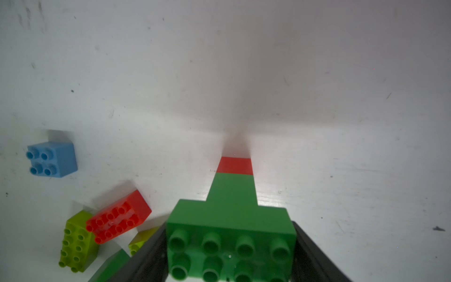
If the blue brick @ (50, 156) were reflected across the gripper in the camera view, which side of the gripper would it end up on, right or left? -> Right.
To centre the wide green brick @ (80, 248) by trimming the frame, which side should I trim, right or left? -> Right.
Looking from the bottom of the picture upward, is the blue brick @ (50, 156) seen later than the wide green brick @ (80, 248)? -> Yes.
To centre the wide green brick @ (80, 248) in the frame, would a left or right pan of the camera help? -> Left.
